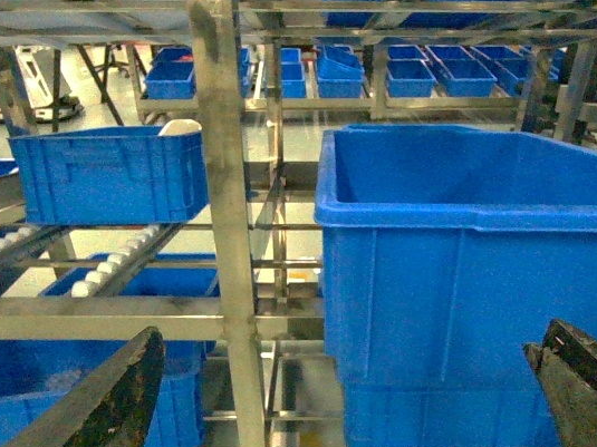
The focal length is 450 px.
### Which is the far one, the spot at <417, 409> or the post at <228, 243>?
I think the spot at <417, 409>.

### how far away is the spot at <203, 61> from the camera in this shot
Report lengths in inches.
Somewhere near 16.0 in.

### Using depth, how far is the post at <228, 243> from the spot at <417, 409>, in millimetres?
About 516 mm apart.

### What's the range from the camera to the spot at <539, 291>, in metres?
The depth is 0.343 m.

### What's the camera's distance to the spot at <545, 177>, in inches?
Close to 26.5 in.

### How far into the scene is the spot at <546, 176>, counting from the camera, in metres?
The spot at <546, 176> sits about 0.668 m away.

